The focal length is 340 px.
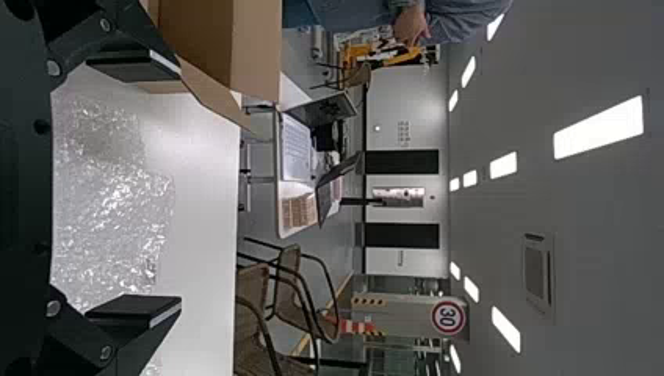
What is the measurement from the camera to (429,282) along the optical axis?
9.688 meters

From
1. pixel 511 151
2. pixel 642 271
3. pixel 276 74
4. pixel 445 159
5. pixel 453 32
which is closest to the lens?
pixel 276 74

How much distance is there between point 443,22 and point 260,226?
213.0 cm

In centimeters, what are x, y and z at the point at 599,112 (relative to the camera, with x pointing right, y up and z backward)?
(214.3, 61.0, -276.0)

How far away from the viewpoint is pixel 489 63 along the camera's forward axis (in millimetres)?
5931

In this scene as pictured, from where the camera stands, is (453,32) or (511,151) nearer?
(453,32)

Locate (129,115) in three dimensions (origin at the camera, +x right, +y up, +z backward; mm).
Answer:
(-234, 80, -380)

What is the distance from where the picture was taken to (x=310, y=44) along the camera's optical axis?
4417 millimetres

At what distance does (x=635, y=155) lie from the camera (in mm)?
2347

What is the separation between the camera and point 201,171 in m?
0.526

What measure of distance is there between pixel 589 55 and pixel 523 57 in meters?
1.604

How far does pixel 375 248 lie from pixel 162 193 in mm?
9894

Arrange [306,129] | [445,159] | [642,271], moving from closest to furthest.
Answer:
[306,129] → [642,271] → [445,159]

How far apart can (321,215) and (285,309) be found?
694 millimetres

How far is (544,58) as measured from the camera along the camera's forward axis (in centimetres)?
380.2

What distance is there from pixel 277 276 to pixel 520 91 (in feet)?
13.901

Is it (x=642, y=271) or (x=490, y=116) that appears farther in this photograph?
(x=490, y=116)

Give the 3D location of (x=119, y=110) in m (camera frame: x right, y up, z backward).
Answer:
(-0.236, 0.083, -0.367)

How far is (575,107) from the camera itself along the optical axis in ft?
10.285

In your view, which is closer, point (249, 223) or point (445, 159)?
point (249, 223)

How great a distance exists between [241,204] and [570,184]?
300.5 cm

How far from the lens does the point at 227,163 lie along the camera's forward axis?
60.8cm

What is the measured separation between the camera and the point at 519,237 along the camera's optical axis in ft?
14.687
